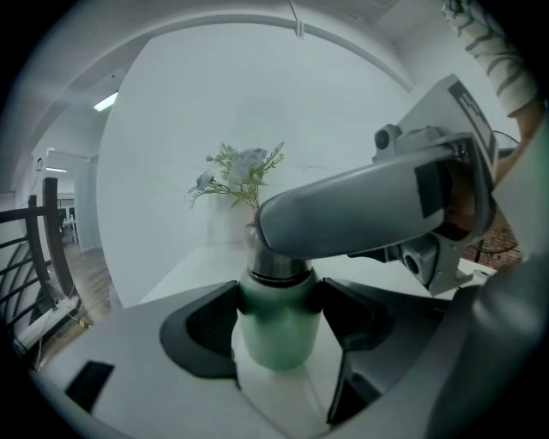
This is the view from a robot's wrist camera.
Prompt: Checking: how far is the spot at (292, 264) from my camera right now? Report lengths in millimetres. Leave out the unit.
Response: 88

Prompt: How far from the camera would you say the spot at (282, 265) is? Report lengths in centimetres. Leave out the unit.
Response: 8.7

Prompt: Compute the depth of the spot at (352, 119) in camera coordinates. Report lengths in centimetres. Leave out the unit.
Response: 49.1

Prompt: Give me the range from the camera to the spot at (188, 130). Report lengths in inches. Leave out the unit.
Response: 14.5

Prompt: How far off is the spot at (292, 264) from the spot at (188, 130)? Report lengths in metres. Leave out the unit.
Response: 0.567

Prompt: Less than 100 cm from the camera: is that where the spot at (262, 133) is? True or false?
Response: true

